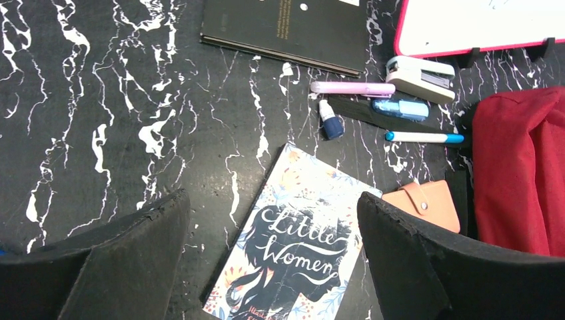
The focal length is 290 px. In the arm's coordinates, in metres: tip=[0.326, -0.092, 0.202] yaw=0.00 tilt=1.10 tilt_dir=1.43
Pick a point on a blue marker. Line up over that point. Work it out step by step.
Blue marker: at (395, 136)
Spot straight below the gripper: (230, 210)
Gap right in the picture ≈ 0.219 m
Gap up in the picture ≈ 0.102 m
Picture right, in the arm's axes = (cos(yaw), sin(yaw)) = (cos(0.00), sin(0.00)) = (1.000, 0.000)
Picture up, in the arm's axes = (-sin(yaw), cos(yaw)) = (0.000, 1.000)
Move = gap right · picture right + gap up · picture up = 0.219 · (1.000, 0.000) + 0.102 · (0.000, 1.000) = (0.219, 0.102) m
New position = tip + move = (0.326, -0.092) + (0.219, 0.102) = (0.545, 0.010) m
Distance to move = √(0.219² + 0.102²) = 0.242 m
Lined up already (within 0.02 m)? 0.242 ≥ 0.02, so no
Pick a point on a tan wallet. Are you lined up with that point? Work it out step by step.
Tan wallet: at (424, 200)
Spot straight below the gripper: (230, 210)
Gap right in the picture ≈ 0.245 m
Gap up in the picture ≈ 0.015 m
Picture right, in the arm's axes = (cos(yaw), sin(yaw)) = (cos(0.00), sin(0.00)) = (1.000, 0.000)
Picture up, in the arm's axes = (-sin(yaw), cos(yaw)) = (0.000, 1.000)
Move = gap right · picture right + gap up · picture up = 0.245 · (1.000, 0.000) + 0.015 · (0.000, 1.000) = (0.245, 0.015) m
New position = tip + move = (0.326, -0.092) + (0.245, 0.015) = (0.571, -0.077) m
Distance to move = √(0.245² + 0.015²) = 0.245 m
Lined up (within 0.02 m)? 0.245 ≥ 0.02, so no
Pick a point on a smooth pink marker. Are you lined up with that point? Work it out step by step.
Smooth pink marker: at (375, 90)
Spot straight below the gripper: (230, 210)
Gap right in the picture ≈ 0.184 m
Gap up in the picture ≈ 0.160 m
Picture right, in the arm's axes = (cos(yaw), sin(yaw)) = (cos(0.00), sin(0.00)) = (1.000, 0.000)
Picture up, in the arm's axes = (-sin(yaw), cos(yaw)) = (0.000, 1.000)
Move = gap right · picture right + gap up · picture up = 0.184 · (1.000, 0.000) + 0.160 · (0.000, 1.000) = (0.184, 0.160) m
New position = tip + move = (0.326, -0.092) + (0.184, 0.160) = (0.510, 0.068) m
Distance to move = √(0.184² + 0.160²) = 0.244 m
Lined up (within 0.02 m)? 0.244 ≥ 0.02, so no
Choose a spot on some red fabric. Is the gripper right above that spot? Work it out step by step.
Red fabric: at (518, 120)
Spot straight below the gripper: (230, 210)
Gap right in the picture ≈ 0.347 m
Gap up in the picture ≈ 0.113 m
Picture right, in the arm's axes = (cos(yaw), sin(yaw)) = (cos(0.00), sin(0.00)) = (1.000, 0.000)
Picture up, in the arm's axes = (-sin(yaw), cos(yaw)) = (0.000, 1.000)
Move = gap right · picture right + gap up · picture up = 0.347 · (1.000, 0.000) + 0.113 · (0.000, 1.000) = (0.347, 0.113) m
New position = tip + move = (0.326, -0.092) + (0.347, 0.113) = (0.673, 0.021) m
Distance to move = √(0.347² + 0.113²) = 0.365 m
Lined up (within 0.02 m)? 0.365 ≥ 0.02, so no
